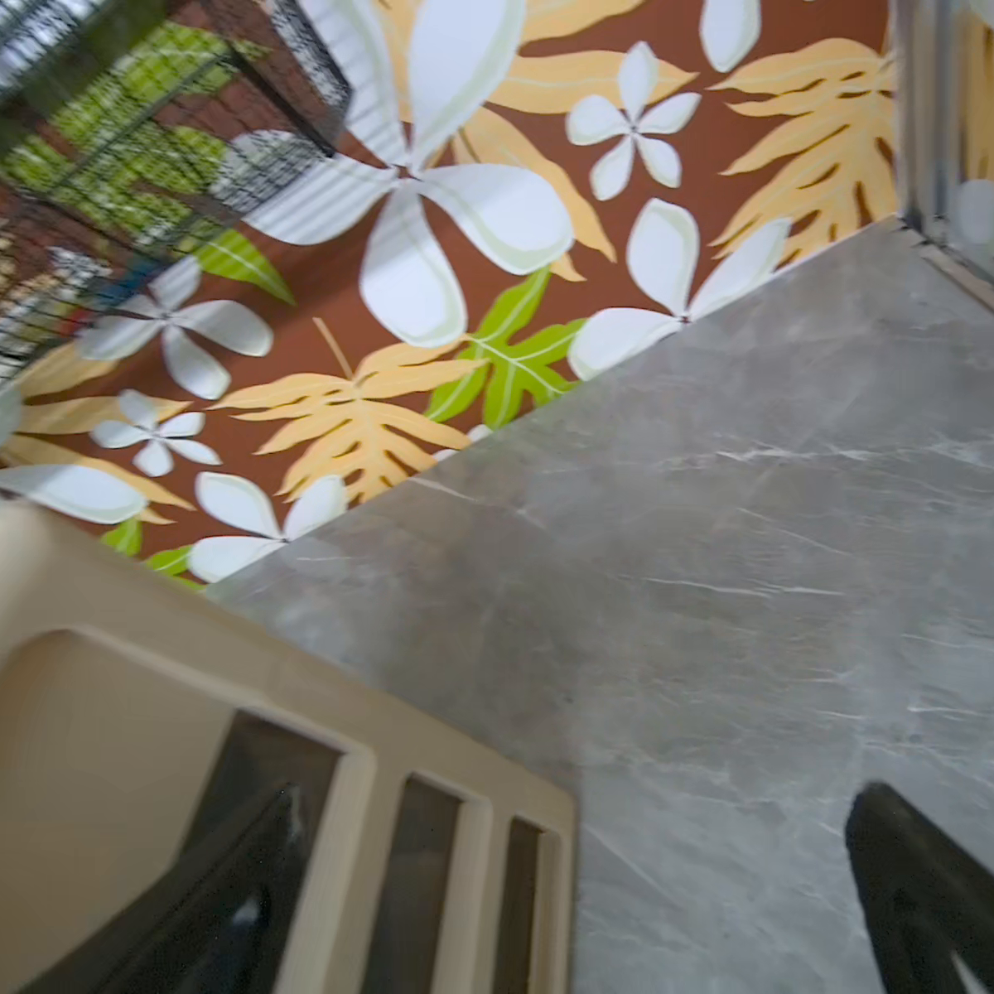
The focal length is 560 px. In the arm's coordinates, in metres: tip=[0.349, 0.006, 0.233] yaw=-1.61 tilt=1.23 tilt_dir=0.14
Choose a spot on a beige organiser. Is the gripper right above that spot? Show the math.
Beige organiser: pixel (16, 688)
Spot straight below the gripper: (807, 946)
Offset right in the image ≈ -0.112 m
Offset up in the image ≈ 0.025 m
Image right, in the arm's axes = (cos(yaw), sin(yaw)) = (cos(-1.61), sin(-1.61)) = (-0.039, -0.999)
Image up, in the arm's axes = (-sin(yaw), cos(yaw)) = (0.999, -0.039)
Move = offset right × image right + offset up × image up = -0.112 × (-0.039, -0.999) + 0.025 × (0.999, -0.039) = (0.029, 0.111) m
Goal = tip + move = (0.349, 0.006) + (0.029, 0.111) = (0.378, 0.117) m
Length of the move = √(0.029² + 0.111²) = 0.115 m
Lined up (within 0.02 m)? 0.115 ≥ 0.02, so no
